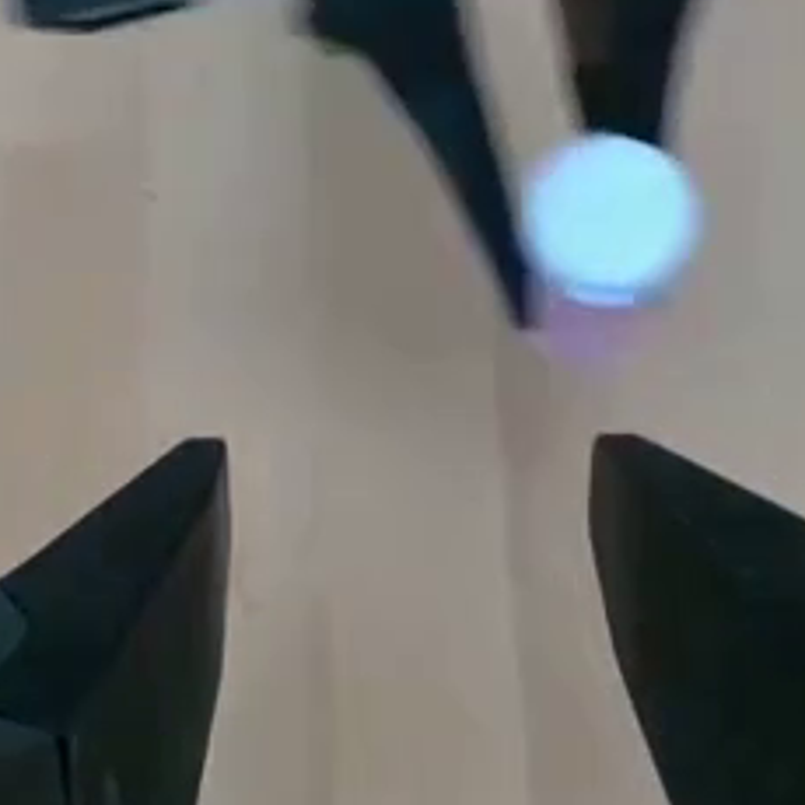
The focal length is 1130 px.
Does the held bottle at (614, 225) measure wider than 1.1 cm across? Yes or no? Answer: yes
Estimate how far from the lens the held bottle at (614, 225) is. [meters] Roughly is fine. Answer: 0.18
